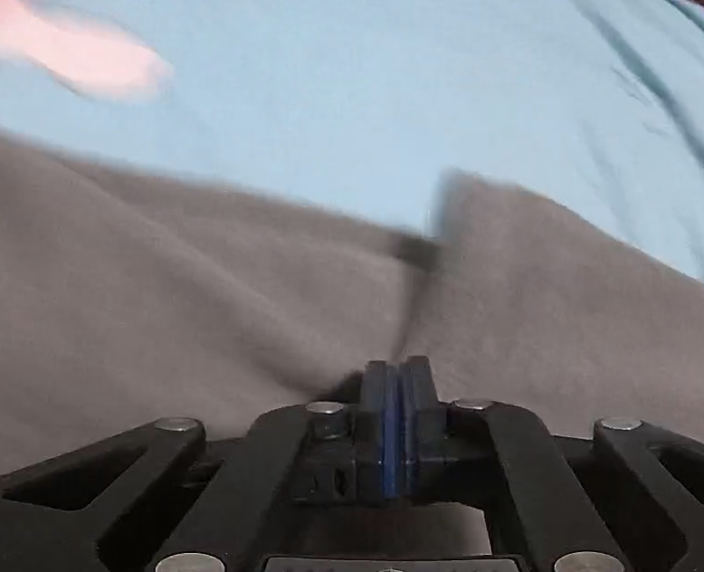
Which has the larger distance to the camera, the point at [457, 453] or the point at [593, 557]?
point at [457, 453]
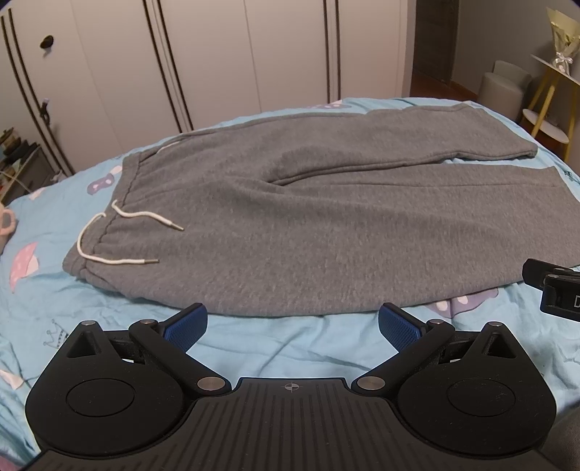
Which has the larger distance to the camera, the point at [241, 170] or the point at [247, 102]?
point at [247, 102]
